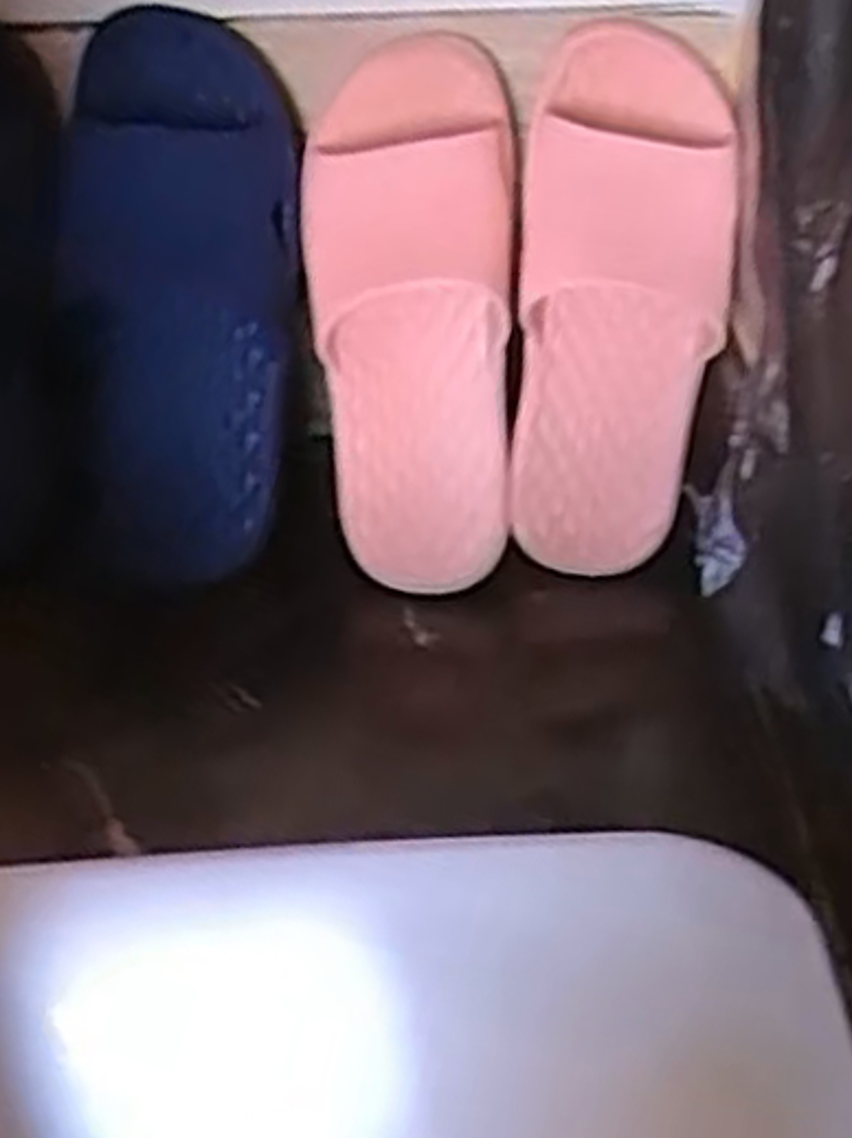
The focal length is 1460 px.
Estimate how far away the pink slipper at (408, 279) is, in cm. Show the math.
Edge pixels: (408, 37), (408, 595)
True size across the view ≈ 26.8 cm
Size in the image = 595 - 37 = 558 px
Distance = focal length × true size / size in the image = 1460 × 26.8 / 558 = 70.1 cm
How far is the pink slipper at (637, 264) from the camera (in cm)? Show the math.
Edge pixels: (637, 20), (616, 577)
True size across the view ≈ 26.9 cm
Size in the image = √((637 - 616)² + (577 - 20)²) = 557 px
Distance = focal length × true size / size in the image = 1460 × 26.9 / 557 = 70.5 cm
